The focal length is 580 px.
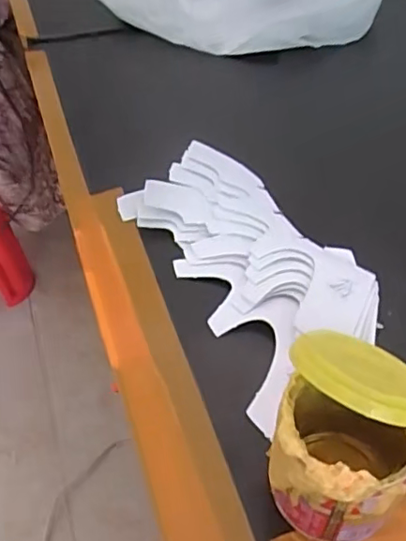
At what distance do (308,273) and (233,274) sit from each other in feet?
0.171

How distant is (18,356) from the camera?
3.989ft

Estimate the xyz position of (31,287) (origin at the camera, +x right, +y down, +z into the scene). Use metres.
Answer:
(-0.395, 0.041, 1.340)

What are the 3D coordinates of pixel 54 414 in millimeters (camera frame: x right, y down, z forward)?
(-292, 286, 1135)

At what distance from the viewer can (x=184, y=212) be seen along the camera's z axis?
17.52 inches

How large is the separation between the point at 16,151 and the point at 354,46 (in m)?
0.712

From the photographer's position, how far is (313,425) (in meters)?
0.305

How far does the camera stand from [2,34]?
41.71 inches

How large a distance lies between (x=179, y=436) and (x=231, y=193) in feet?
0.665

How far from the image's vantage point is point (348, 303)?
36.5 centimetres

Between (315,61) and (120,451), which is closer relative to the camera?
(315,61)

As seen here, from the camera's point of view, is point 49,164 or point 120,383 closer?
point 120,383

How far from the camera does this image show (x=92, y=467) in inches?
41.30

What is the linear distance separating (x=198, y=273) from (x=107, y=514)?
720 mm

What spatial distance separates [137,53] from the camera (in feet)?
2.261

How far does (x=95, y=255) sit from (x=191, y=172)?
0.105 meters

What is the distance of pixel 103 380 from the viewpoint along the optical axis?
1.181 metres

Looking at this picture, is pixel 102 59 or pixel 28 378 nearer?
pixel 102 59

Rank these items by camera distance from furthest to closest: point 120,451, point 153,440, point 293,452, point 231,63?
1. point 120,451
2. point 231,63
3. point 153,440
4. point 293,452

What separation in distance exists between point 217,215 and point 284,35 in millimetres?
294

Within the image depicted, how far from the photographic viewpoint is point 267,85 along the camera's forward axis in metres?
0.693

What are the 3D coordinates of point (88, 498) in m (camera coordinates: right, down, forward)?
(-0.201, 0.401, 1.003)

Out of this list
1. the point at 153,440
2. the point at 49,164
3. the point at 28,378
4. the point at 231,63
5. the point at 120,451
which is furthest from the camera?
the point at 49,164
